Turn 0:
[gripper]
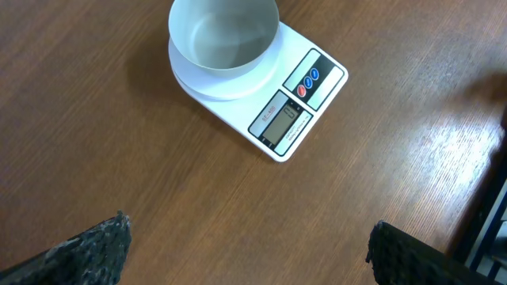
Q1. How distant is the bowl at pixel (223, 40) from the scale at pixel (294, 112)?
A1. 127 mm

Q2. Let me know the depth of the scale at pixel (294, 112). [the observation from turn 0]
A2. 325 mm

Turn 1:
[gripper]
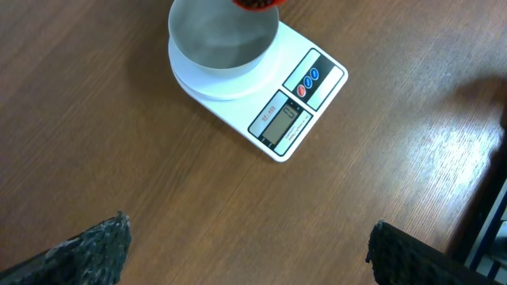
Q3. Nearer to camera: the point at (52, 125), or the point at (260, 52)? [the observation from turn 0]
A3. the point at (260, 52)

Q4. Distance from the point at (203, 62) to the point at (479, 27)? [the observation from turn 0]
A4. 389 mm

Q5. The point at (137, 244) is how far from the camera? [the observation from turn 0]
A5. 315 mm

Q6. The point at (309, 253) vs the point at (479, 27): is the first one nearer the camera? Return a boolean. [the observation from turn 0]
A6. true

